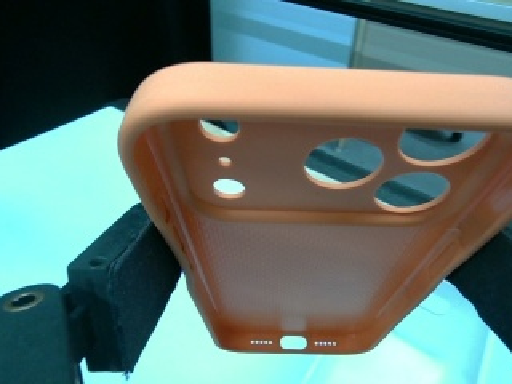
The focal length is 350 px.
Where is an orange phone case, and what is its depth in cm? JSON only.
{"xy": [327, 240], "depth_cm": 8.8}
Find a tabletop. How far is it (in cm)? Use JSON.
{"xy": [15, 184], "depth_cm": 47.3}
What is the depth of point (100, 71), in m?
1.14
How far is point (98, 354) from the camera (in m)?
0.07
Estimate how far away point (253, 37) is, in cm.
153.7
